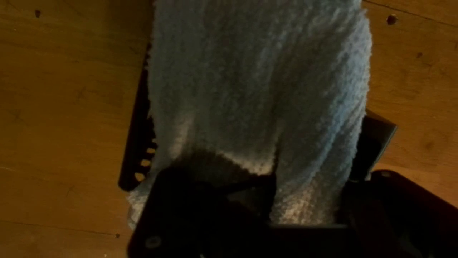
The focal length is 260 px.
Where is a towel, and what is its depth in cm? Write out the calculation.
Position in the image: (258, 66)
Opposite edges: (152, 113), (364, 113)
Size in the image = 364 - 152 = 212 px
Physical size ≈ 9.3 cm
Distance from the camera = focal length · physical size / size in the image = 260 · 9.3 / 212 = 11.4 cm
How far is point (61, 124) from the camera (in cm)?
26.3
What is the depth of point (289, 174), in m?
0.115
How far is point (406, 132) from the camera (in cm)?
28.8
